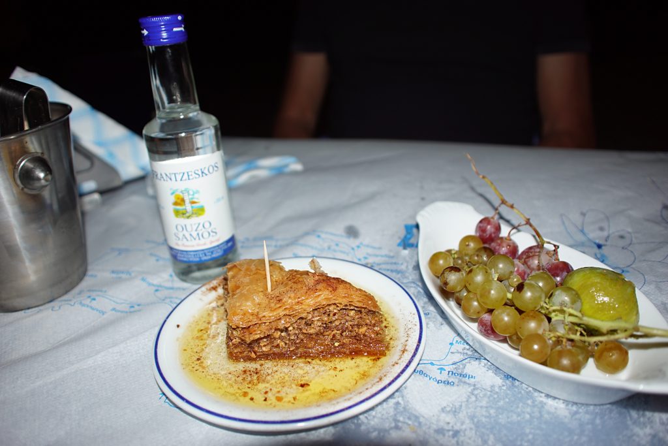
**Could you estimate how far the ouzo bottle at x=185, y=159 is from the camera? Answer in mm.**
448 mm.

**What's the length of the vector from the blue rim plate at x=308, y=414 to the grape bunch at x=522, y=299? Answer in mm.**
149 mm.

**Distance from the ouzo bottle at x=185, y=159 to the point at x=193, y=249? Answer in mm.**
73 mm.

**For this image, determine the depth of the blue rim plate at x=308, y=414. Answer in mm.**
349 mm.

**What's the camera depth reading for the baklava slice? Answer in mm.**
415 mm.

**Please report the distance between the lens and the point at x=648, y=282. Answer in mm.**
459 mm.

